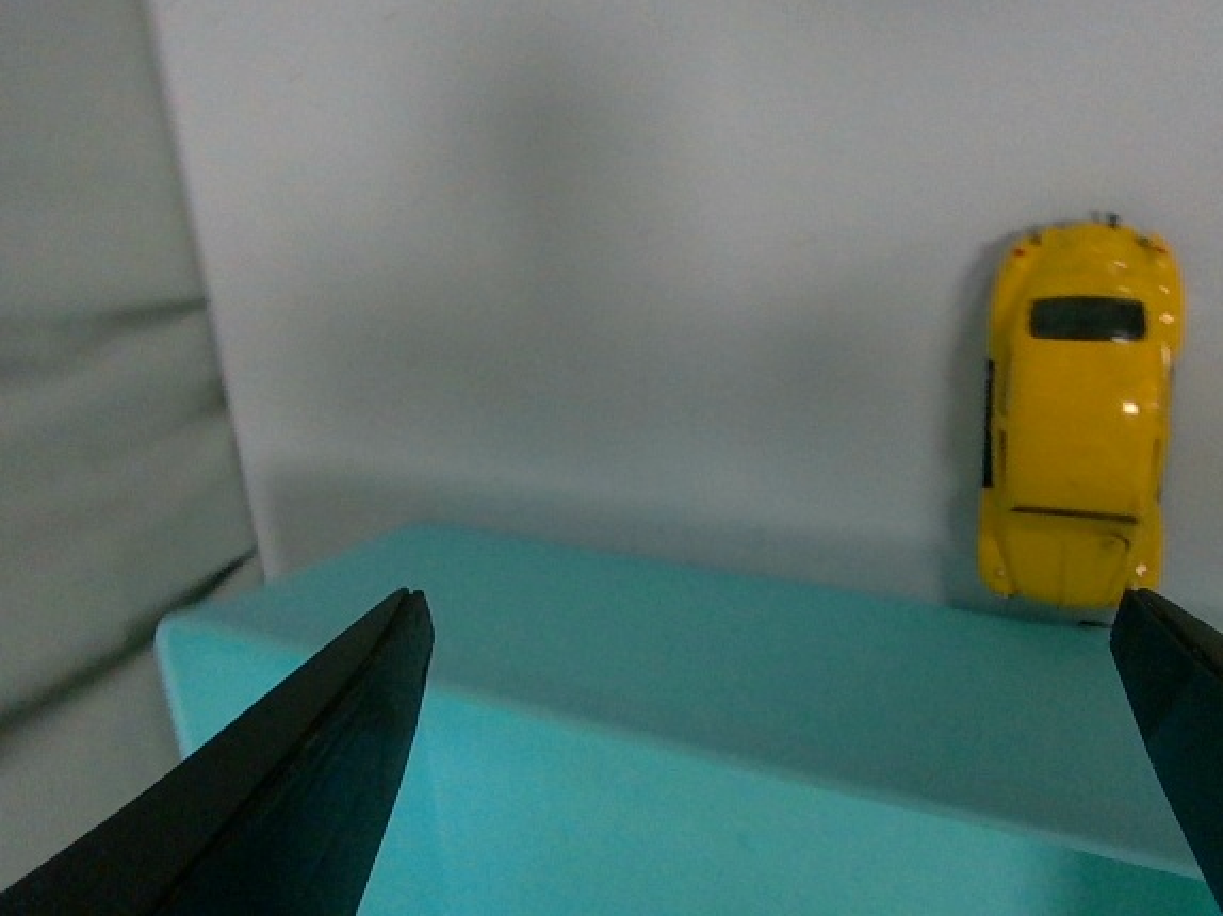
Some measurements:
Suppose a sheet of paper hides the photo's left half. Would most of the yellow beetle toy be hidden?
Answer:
no
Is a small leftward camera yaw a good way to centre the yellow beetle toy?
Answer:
no
